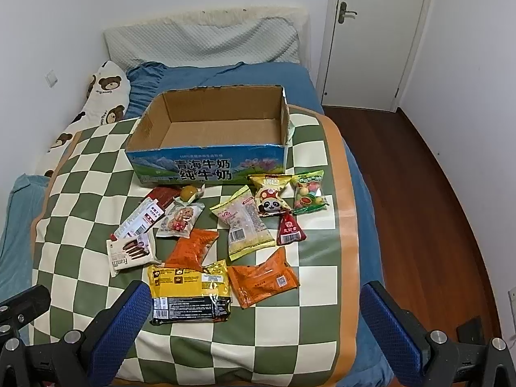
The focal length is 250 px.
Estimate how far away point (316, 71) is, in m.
1.972
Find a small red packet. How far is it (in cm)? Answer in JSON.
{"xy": [289, 232], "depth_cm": 46.5}
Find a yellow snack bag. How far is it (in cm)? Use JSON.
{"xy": [185, 294], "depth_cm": 43.0}
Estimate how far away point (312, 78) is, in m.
2.017
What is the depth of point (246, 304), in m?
0.434
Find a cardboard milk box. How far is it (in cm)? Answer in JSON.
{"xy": [215, 135], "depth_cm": 66.4}
